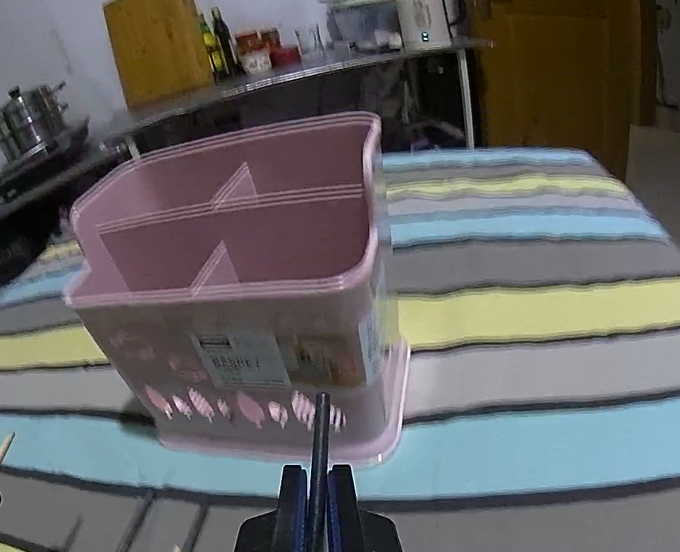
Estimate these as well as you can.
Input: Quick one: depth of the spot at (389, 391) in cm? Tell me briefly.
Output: Approximately 20.7 centimetres.
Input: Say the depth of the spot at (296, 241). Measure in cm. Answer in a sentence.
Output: It's 19.1 centimetres away.
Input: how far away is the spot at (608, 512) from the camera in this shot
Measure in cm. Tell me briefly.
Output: Looks like 15.5 centimetres.
